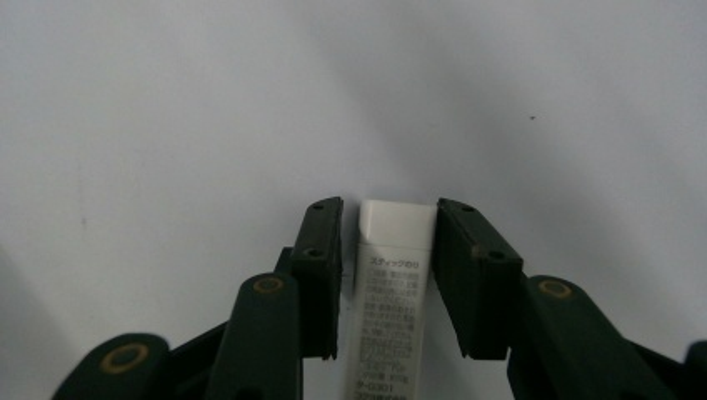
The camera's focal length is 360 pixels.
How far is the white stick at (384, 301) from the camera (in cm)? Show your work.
Physical size ≈ 1.8 cm
Opposite edges: (355, 299), (423, 305)
Size in pixels = √((423 − 355)² + (305 − 299)²) = 68 px
Depth = focal length × physical size ÷ size in pixels = 360 × 1.8 ÷ 68 = 9.5 cm
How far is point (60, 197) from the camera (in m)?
0.114
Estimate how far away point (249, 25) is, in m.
0.116
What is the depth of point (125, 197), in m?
0.114
